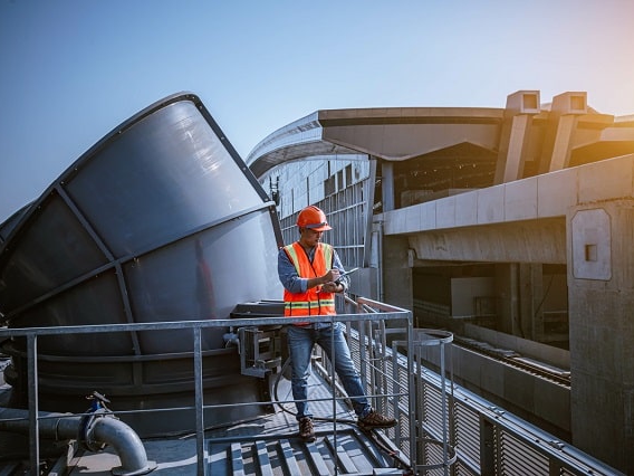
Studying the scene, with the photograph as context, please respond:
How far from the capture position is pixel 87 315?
17.5 ft

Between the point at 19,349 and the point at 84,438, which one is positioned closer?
the point at 84,438

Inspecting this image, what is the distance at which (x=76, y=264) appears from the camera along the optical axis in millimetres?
5313

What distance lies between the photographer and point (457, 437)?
6.41 m

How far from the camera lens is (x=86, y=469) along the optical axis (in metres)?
3.97

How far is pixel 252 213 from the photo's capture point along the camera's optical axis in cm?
640

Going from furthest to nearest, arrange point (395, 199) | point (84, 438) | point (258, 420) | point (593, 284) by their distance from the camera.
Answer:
1. point (395, 199)
2. point (593, 284)
3. point (258, 420)
4. point (84, 438)

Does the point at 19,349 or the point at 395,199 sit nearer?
the point at 19,349

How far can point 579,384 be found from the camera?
9.89 m

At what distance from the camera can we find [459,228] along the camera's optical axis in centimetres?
1639

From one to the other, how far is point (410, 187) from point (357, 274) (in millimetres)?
6675

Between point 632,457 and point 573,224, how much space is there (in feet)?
14.1

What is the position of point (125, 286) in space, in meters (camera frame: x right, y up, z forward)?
(-2.02, -0.51, 5.26)

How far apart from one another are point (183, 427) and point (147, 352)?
2.89 feet

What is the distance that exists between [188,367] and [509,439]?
11.4 ft

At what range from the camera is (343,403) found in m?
6.08

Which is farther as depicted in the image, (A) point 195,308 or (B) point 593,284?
(B) point 593,284

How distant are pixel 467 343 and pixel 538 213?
10.0m

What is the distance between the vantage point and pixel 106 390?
5232mm

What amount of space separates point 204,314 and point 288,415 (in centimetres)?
148

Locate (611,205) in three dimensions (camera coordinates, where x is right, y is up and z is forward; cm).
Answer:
(521, 58, 895)

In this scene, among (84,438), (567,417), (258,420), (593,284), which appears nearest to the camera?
(84,438)

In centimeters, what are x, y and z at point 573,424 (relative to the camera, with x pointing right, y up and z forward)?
(514, -373, 1013)
